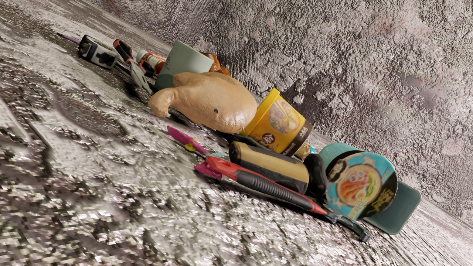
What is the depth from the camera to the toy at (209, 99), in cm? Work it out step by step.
Edge pixels: (154, 93), (253, 117)
True size across the view ~ 16.4 cm
Apparent size = sqrt((253 - 154)**2 + (117 - 93)**2) = 102 px
Focal length ~ 340 px
Distance = focal length * true size / apparent size = 340 * 16.4 / 102 = 54.7 cm
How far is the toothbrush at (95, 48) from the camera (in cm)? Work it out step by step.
Edge pixels: (58, 35), (127, 44)
True size across the view ~ 14.6 cm
Apparent size = sqrt((127 - 58)**2 + (44 - 35)**2) = 70 px
Distance = focal length * true size / apparent size = 340 * 14.6 / 70 = 70.9 cm
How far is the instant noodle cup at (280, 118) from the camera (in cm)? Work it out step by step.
Edge pixels: (257, 108), (305, 141)
True size across the view ~ 12.2 cm
Apparent size = sqrt((305 - 257)**2 + (141 - 108)**2) = 58 px
Distance = focal length * true size / apparent size = 340 * 12.2 / 58 = 71.5 cm
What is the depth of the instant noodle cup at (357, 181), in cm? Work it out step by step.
Edge pixels: (328, 185), (397, 185)
True size across the view ~ 11.4 cm
Apparent size = 397 - 328 = 69 px
Distance = focal length * true size / apparent size = 340 * 11.4 / 69 = 56.2 cm
